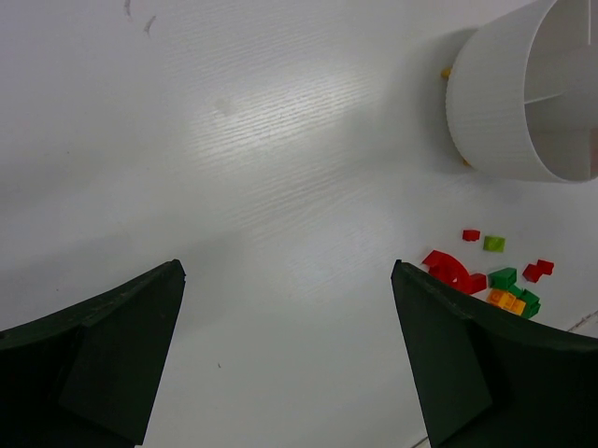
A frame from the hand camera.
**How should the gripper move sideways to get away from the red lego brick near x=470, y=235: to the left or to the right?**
left

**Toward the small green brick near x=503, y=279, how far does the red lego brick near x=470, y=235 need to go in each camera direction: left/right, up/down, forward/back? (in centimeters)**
right 4.4; down 4.8; forward 1.6

